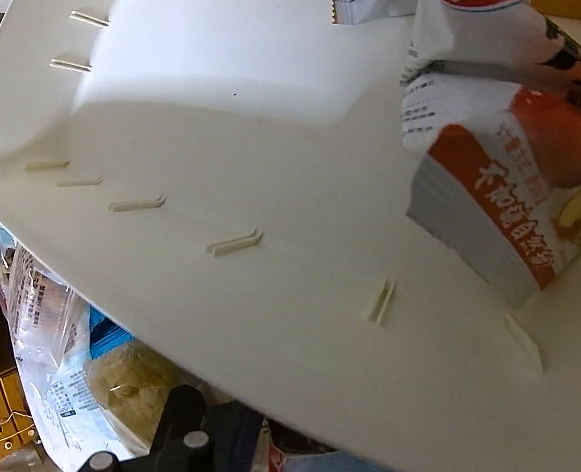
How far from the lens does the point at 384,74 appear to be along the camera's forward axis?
113 mm

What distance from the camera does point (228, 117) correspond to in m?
0.14

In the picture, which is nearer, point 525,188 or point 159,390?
point 525,188

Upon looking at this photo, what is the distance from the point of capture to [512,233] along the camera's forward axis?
0.06 metres

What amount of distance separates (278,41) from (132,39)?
10.6 cm

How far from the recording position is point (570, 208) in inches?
2.34

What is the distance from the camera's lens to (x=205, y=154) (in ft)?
0.46

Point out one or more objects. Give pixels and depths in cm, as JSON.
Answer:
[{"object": "orange-and-white packet", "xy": [521, 175], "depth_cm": 5.1}, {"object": "bin", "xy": [221, 191], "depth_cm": 13.8}]

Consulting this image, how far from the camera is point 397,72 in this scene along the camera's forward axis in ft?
0.36

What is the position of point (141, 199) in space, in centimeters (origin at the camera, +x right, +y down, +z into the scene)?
(-6.9, -1.9, 14.1)

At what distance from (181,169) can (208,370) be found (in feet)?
0.38

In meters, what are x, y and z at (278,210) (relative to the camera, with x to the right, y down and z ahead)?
(-0.005, -0.010, 0.129)

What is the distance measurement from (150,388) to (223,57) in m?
0.15

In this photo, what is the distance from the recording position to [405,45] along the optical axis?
11.0cm

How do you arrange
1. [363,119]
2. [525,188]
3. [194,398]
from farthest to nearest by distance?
1. [363,119]
2. [194,398]
3. [525,188]

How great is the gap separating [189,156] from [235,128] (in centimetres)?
2.6

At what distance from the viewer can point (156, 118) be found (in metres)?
0.15

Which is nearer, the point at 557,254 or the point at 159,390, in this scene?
the point at 557,254
